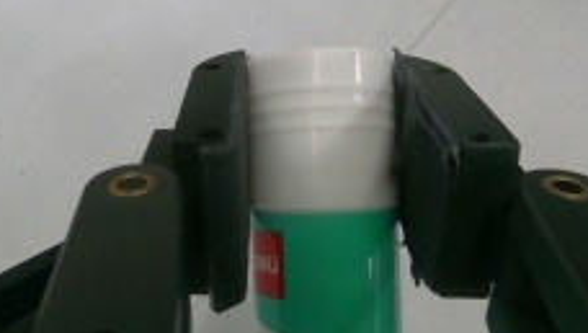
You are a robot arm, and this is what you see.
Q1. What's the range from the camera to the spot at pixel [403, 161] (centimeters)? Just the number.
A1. 10

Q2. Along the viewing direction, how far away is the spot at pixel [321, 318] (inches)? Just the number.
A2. 4

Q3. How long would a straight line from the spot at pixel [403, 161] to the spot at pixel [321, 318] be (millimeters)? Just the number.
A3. 31

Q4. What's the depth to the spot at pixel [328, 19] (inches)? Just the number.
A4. 9

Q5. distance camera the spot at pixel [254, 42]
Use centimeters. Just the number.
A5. 20

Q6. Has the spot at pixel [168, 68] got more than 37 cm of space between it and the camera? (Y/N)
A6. N

